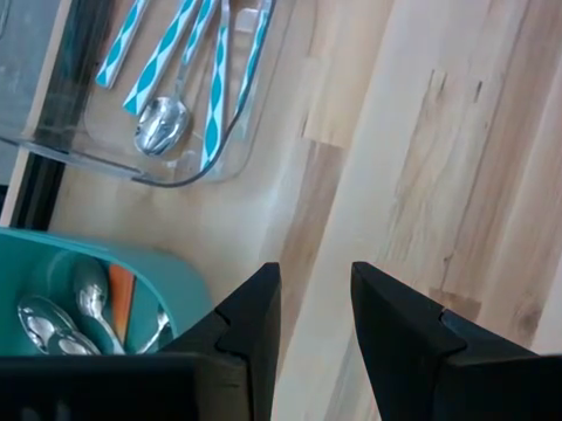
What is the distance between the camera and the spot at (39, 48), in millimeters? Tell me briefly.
The distance between the lens and the spot at (39, 48) is 326 millimeters.
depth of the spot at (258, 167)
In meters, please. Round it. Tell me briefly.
The spot at (258, 167) is at a depth of 0.31 meters.
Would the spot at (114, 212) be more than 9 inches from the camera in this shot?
yes
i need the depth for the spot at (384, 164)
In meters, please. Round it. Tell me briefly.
The spot at (384, 164) appears at a camera distance of 0.30 meters.
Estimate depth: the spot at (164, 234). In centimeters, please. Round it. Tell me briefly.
From where the picture was taken, the spot at (164, 234) is about 31 centimeters away.
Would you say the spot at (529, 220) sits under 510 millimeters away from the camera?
yes
